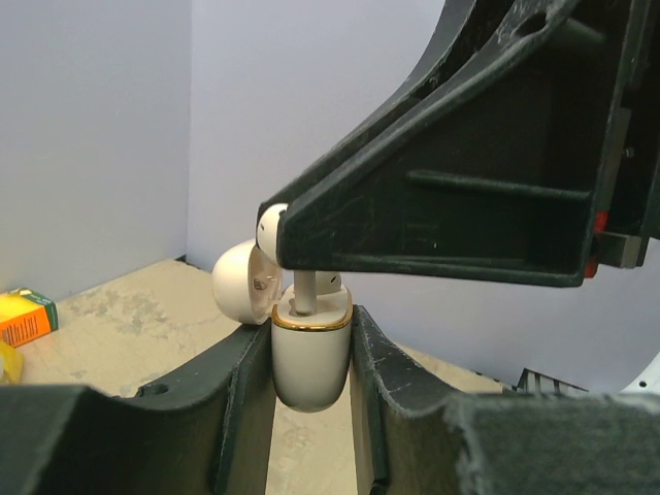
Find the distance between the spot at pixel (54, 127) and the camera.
About 57.7 centimetres.
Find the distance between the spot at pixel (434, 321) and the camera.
About 72.2 centimetres.
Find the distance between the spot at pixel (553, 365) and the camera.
About 66.1 centimetres.
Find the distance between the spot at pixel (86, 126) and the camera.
About 62.0 centimetres.
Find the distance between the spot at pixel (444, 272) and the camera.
About 10.2 centimetres.
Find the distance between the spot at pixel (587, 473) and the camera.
About 3.0 centimetres.
